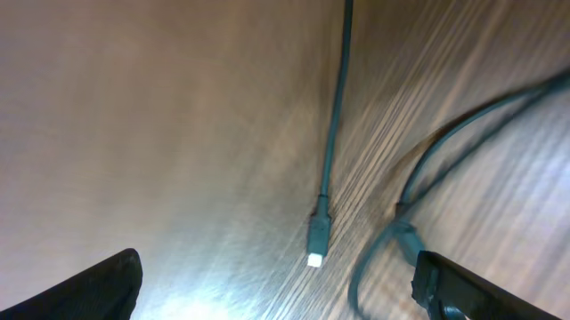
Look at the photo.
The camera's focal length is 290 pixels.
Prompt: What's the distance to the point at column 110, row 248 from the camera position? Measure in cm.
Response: 21.0

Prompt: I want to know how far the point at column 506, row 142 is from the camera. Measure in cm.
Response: 14.9

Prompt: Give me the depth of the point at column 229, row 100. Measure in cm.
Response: 18.1

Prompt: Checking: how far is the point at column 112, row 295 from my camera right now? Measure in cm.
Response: 7.9

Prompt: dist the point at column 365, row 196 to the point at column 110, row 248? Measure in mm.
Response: 184

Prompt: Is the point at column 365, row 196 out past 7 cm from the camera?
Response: yes

